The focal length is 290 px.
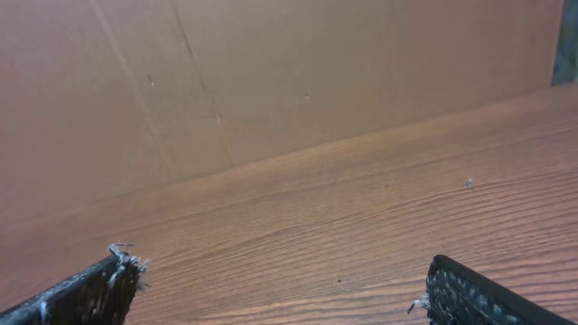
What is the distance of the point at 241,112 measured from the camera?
608 millimetres

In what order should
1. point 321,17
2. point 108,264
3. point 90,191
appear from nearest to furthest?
point 108,264
point 321,17
point 90,191

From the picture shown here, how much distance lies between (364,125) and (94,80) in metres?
0.557

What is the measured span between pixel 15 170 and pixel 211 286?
25.16 inches

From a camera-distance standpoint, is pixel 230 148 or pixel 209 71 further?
pixel 230 148

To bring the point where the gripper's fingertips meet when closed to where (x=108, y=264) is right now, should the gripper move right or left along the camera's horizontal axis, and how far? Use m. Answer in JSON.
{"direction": "left", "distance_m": 0.050}

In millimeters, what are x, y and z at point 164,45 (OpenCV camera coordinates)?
(-231, -220, 554)

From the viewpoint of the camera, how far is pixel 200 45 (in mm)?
553

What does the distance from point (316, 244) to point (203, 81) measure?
0.396 m

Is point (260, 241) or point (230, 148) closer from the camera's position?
point (260, 241)

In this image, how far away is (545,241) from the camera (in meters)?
0.281

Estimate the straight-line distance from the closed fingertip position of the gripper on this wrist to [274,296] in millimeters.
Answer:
246

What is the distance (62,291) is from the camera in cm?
6.6

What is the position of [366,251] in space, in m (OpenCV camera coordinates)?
(0.091, 0.103, 0.333)

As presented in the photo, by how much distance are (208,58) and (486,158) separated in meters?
0.503

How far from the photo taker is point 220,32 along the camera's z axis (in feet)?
1.783

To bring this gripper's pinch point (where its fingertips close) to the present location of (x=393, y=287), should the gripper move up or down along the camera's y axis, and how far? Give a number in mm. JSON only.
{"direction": "down", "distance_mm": 88}

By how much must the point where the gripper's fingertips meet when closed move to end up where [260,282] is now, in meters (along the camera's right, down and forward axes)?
(-0.030, 0.105, 0.242)

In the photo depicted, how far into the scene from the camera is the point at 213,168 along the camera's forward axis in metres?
0.665

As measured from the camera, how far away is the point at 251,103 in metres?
0.601

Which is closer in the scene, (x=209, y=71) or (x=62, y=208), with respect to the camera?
(x=209, y=71)

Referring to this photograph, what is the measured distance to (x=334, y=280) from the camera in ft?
1.016

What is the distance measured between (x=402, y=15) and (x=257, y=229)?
45.3 cm

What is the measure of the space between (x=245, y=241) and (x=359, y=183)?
0.196 meters

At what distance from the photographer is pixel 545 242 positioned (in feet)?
0.919

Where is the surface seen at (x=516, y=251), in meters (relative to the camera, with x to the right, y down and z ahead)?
(0.221, 0.087, 0.280)

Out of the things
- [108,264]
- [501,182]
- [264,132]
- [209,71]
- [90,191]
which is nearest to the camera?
[108,264]
